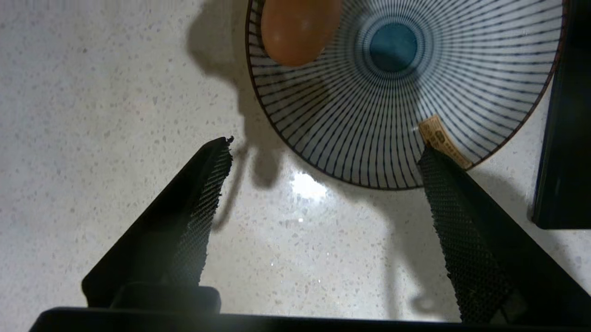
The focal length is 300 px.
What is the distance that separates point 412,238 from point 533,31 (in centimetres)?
15.5

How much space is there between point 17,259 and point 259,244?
212 millimetres

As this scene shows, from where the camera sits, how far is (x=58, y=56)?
0.21m

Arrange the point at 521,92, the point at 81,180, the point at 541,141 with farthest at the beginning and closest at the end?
the point at 81,180, the point at 541,141, the point at 521,92

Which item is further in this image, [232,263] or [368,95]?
[232,263]

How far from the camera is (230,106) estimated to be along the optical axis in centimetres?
21.7

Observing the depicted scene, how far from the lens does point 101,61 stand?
21.4 centimetres

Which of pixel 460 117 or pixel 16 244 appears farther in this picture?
pixel 16 244

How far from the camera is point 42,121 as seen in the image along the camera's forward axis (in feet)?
0.75

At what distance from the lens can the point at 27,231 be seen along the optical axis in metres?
0.25

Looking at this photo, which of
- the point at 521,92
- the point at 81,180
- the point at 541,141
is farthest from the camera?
the point at 81,180

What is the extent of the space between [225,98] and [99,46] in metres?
0.10

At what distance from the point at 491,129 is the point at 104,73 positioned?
268 mm

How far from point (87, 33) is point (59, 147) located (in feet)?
0.30

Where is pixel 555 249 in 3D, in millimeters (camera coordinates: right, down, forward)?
(198, 65, 225)

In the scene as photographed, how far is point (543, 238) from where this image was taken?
0.22 meters

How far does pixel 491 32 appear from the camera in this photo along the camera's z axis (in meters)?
0.18

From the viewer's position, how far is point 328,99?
205 millimetres

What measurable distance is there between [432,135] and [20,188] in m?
0.32

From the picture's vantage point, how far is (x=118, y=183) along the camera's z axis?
0.24 m

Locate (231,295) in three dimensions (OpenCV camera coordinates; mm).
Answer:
(-55, 111, 252)

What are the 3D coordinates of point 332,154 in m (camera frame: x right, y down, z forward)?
(0.024, -0.007, 0.200)

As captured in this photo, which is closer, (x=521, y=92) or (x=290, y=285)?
(x=521, y=92)
